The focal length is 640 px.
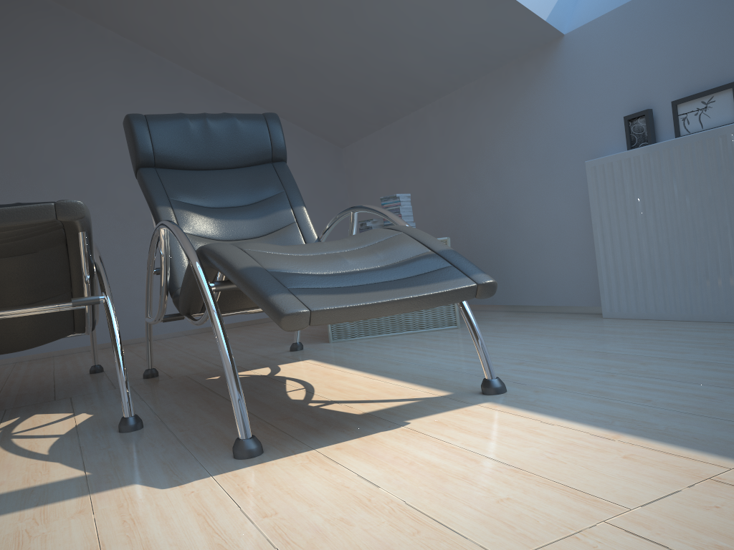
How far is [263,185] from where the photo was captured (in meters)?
3.00

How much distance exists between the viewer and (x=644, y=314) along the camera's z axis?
2.99 metres

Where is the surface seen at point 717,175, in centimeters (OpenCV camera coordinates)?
(143, -41, 259)

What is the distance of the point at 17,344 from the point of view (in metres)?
2.43

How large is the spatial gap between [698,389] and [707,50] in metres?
1.73

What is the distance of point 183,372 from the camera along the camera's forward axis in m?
3.16

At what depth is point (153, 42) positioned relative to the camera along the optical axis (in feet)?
16.6

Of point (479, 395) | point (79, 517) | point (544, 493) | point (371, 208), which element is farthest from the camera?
point (371, 208)

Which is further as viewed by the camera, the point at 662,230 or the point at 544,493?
the point at 662,230

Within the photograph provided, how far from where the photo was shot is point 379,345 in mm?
3237

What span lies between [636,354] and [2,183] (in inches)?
178

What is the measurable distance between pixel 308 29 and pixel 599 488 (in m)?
3.71

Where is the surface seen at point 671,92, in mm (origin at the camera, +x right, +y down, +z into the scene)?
(1372, -826, 2866)

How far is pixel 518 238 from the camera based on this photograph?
3907 millimetres

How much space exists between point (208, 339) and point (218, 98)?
2.15 meters

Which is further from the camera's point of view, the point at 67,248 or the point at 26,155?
the point at 26,155

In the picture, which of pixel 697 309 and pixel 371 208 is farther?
pixel 697 309

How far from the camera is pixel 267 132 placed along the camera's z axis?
10.3 feet

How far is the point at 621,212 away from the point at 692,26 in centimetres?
85

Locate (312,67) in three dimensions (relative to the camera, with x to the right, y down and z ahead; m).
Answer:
(-0.40, -1.51, 4.62)

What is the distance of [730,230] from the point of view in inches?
101

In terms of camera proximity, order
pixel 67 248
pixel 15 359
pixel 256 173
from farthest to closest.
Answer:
pixel 15 359 > pixel 256 173 > pixel 67 248

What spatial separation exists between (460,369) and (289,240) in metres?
0.97
